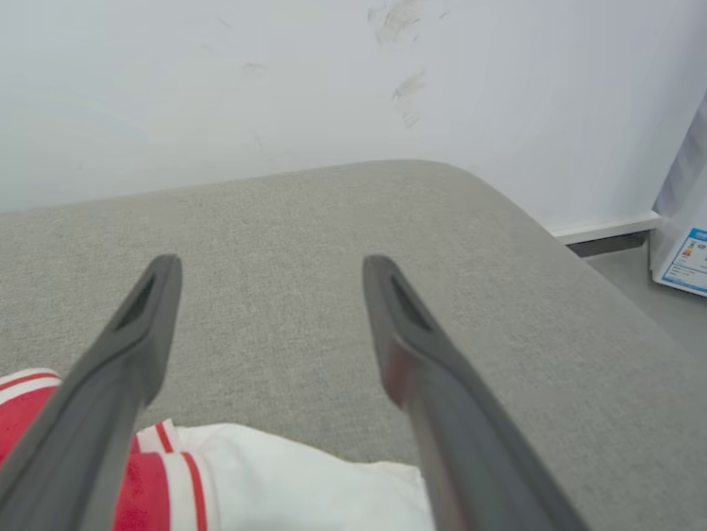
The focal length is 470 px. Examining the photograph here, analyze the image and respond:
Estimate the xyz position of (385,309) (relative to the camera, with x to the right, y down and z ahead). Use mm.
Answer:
(6, 8, 94)

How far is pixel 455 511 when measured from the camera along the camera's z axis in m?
0.068

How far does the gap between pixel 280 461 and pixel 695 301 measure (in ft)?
2.951

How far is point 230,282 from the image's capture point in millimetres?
313

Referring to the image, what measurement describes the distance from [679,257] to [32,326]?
3.103 ft

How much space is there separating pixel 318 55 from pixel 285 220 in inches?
10.96

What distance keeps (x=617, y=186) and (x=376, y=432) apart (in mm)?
806

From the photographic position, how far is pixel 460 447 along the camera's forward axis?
0.237 ft

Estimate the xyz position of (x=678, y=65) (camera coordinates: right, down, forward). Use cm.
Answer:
(48.5, -30.2, 75.9)

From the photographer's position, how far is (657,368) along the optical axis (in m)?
0.299

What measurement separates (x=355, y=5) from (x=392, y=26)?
0.057 m

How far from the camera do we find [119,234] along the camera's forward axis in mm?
351

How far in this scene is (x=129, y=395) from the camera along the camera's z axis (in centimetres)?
7.5

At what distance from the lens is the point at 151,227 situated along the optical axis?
36.3 centimetres

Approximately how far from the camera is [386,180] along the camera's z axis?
459mm

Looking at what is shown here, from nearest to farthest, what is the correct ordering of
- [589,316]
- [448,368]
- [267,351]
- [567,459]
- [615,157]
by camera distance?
[448,368]
[567,459]
[267,351]
[589,316]
[615,157]

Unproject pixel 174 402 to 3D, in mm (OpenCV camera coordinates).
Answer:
(-95, 73, 237)

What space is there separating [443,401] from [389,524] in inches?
5.31

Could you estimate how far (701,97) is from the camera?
2.679ft

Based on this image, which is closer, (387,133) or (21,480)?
(21,480)

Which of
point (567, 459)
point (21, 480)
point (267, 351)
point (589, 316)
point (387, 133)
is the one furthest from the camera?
point (387, 133)

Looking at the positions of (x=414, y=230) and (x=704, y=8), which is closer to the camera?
(x=414, y=230)

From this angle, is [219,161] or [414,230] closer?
[414,230]
